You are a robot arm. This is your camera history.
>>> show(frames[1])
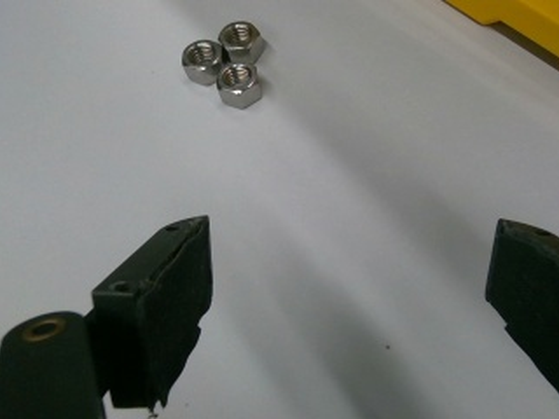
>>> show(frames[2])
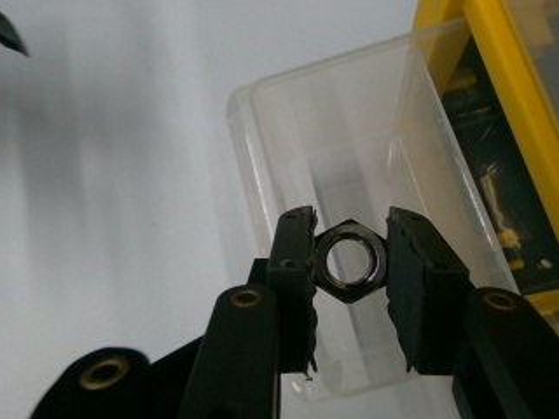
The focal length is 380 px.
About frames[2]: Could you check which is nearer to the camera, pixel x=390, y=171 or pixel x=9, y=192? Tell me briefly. In the depth comparison of pixel x=390, y=171 and pixel x=9, y=192, the closer one is pixel x=390, y=171.
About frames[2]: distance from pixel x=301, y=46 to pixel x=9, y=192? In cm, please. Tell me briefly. Taking depth into account, pixel x=301, y=46 and pixel x=9, y=192 are 22.8 centimetres apart.
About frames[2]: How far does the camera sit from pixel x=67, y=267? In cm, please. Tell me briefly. The z-distance from the camera to pixel x=67, y=267 is 25.6 centimetres.
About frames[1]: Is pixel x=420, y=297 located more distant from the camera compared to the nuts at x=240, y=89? No
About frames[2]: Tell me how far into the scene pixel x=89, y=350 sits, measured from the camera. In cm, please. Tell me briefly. Pixel x=89, y=350 sits 24.0 centimetres from the camera.
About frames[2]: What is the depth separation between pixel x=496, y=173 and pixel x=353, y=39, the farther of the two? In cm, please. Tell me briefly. The distance from the camera to pixel x=353, y=39 exceeds that to pixel x=496, y=173 by 6.2 centimetres.
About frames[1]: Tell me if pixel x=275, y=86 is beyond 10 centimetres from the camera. Yes
